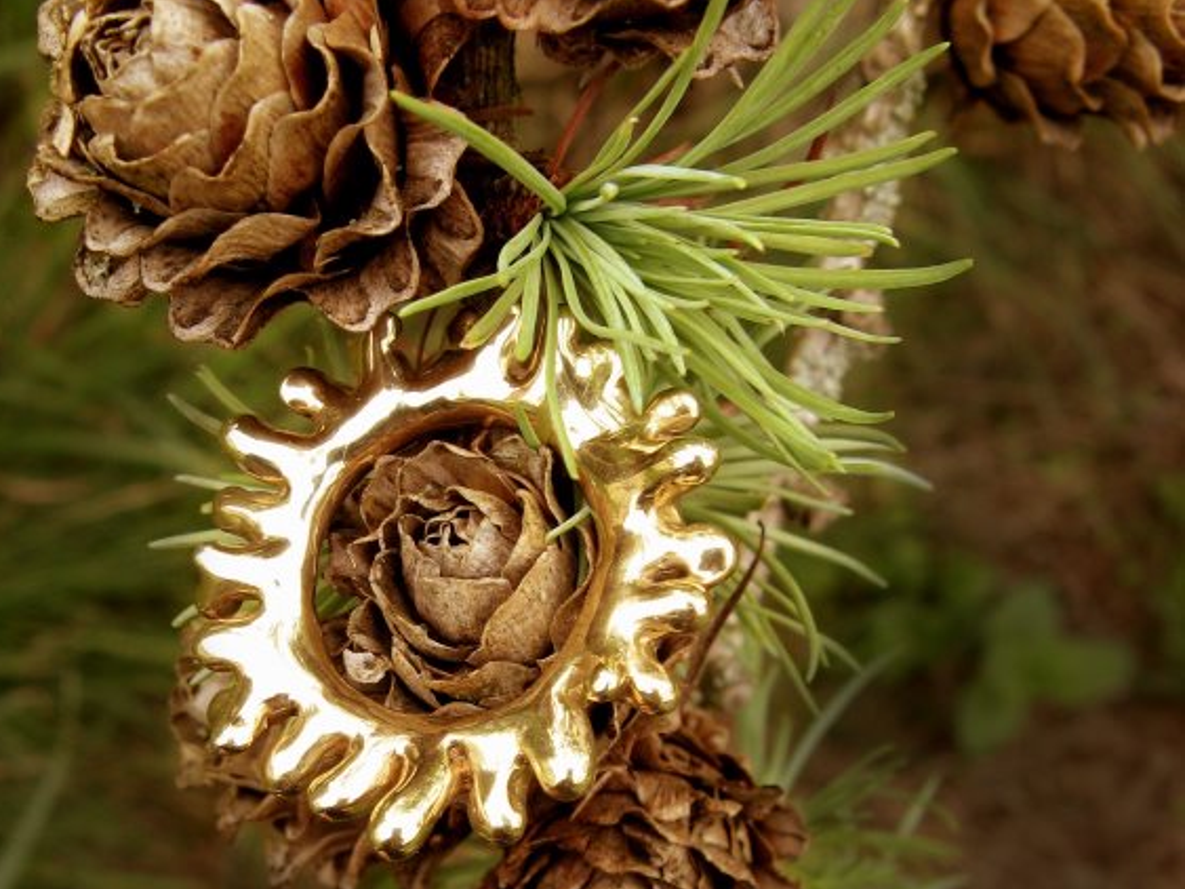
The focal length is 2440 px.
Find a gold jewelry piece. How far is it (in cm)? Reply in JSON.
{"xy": [575, 679], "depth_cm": 12.4}
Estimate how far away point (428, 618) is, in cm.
12.5
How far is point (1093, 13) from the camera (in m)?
0.134
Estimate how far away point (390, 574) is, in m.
0.125
